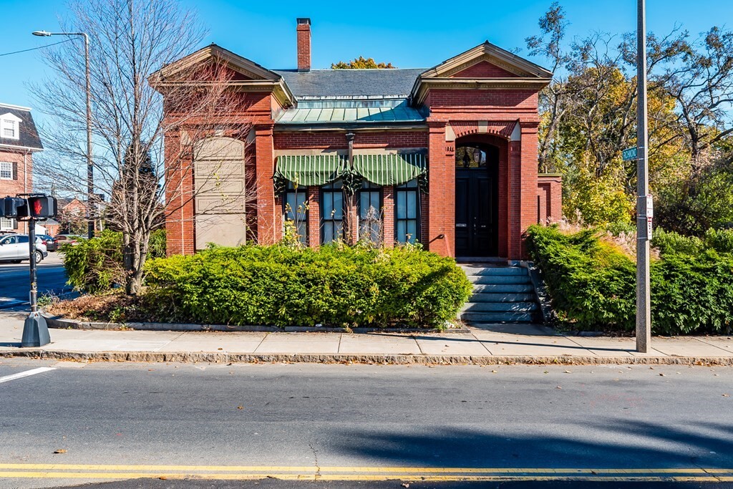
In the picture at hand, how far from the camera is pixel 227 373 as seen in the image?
855 cm

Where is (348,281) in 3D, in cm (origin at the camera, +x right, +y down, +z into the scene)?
(-35, 73, 1127)

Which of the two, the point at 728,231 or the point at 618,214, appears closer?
the point at 728,231

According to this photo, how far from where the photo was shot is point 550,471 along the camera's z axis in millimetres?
4906

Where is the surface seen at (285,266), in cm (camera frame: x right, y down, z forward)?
(-167, 46, 1151)

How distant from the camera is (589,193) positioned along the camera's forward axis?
18.7 meters

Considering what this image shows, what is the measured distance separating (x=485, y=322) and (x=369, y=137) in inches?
254

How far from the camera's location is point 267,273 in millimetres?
11344

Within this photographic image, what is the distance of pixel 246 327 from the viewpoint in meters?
11.3

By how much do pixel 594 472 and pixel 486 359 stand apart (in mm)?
4559

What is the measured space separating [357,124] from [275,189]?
9.65 feet

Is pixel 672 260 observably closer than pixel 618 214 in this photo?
Yes

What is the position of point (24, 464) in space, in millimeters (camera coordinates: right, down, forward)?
(-2991, 1923, 4906)

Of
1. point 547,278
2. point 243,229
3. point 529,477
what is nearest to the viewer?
point 529,477

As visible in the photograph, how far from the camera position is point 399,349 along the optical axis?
10.0m

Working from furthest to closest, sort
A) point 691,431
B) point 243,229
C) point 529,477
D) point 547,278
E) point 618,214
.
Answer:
1. point 618,214
2. point 243,229
3. point 547,278
4. point 691,431
5. point 529,477

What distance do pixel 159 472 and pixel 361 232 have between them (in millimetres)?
11497

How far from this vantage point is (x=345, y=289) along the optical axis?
36.9 ft

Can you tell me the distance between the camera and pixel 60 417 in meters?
6.21

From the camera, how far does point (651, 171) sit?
86.4 feet

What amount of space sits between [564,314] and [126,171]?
1019 cm

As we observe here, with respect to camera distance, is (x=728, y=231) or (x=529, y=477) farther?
(x=728, y=231)

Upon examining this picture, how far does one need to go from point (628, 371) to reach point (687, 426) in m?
2.89
